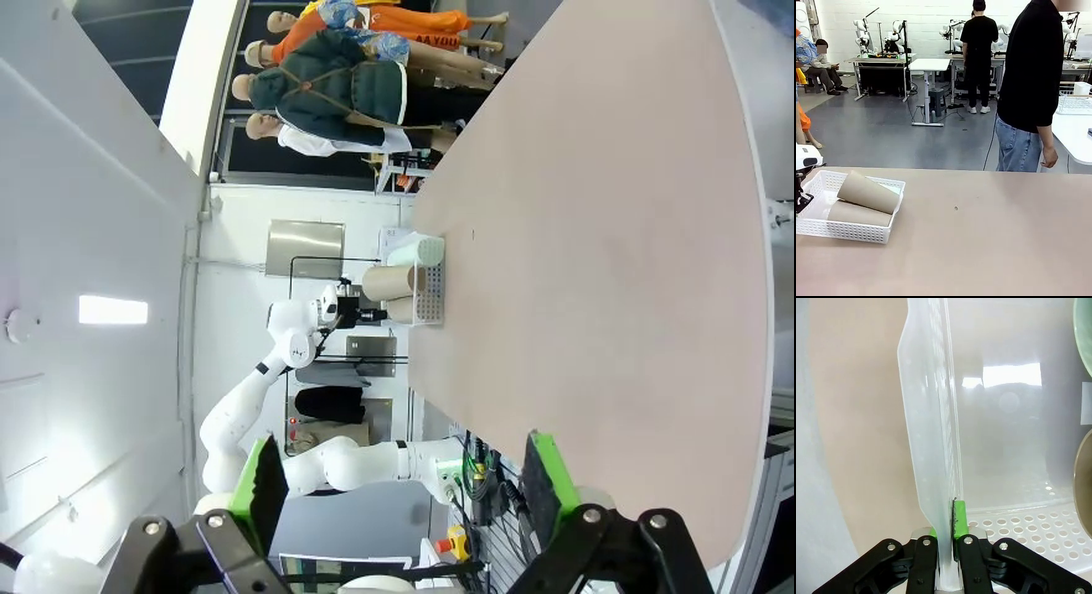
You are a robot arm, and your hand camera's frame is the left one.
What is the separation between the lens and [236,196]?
441.9cm

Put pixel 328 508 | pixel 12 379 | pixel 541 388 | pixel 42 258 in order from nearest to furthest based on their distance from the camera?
1. pixel 541 388
2. pixel 12 379
3. pixel 42 258
4. pixel 328 508

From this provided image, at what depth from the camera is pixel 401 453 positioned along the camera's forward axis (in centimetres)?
116.2

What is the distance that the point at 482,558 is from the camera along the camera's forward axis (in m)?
1.017

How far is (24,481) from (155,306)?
2.037 meters

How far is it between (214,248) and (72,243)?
2369 mm

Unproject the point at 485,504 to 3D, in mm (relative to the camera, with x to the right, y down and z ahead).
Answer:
(208, 452, 995)

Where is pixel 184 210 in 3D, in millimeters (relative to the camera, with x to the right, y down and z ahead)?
(-1990, -963, 3803)

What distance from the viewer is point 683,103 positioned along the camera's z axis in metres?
0.284

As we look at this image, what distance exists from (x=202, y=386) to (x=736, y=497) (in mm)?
4603

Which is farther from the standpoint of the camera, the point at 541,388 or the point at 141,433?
the point at 141,433

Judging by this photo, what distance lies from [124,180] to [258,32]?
3.028 m

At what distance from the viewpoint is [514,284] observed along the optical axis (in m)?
0.632

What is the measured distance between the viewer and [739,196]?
24.2 cm

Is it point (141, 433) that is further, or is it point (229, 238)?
point (229, 238)

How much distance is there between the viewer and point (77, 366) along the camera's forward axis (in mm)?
2115

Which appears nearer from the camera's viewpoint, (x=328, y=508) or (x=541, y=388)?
(x=541, y=388)

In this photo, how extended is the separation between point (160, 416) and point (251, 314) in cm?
139.4

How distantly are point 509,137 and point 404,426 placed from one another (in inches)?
161.92

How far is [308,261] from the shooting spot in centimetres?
445.9

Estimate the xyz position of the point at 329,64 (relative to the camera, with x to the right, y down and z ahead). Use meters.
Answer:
(-0.351, -1.274, 2.041)

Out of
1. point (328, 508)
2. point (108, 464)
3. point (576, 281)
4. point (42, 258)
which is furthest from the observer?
point (328, 508)

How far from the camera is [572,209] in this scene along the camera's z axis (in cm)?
47.2
